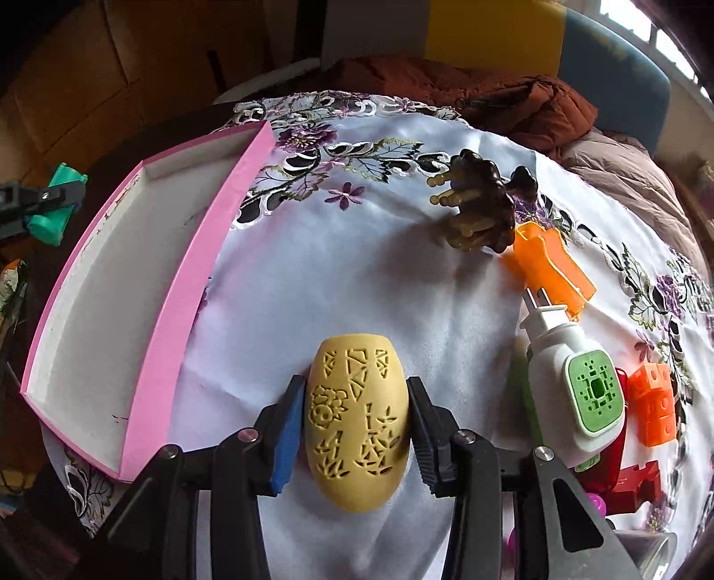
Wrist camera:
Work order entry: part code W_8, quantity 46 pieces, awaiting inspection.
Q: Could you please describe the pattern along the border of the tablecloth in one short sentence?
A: The border has purple flowers with green and black leafy designs.
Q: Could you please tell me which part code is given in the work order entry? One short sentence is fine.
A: The part code given is W_8.
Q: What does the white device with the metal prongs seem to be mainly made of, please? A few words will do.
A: Hard, smooth plastic
Q: Checking: how far is the box @ (197, 286) from my camera right now (centimeters)?
A: 14 cm.
Q: Of the two, point (245, 143) and point (387, 332), which one is farther back?
A: Point (245, 143).
Q: How much more distant from the viewpoint is the white embroidered cloth @ (357, 250) than the yellow egg-shaped shell @ (357, 420) (centimeters)?
A: 7 cm.
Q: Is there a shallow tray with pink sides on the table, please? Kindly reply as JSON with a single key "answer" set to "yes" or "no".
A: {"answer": "yes"}
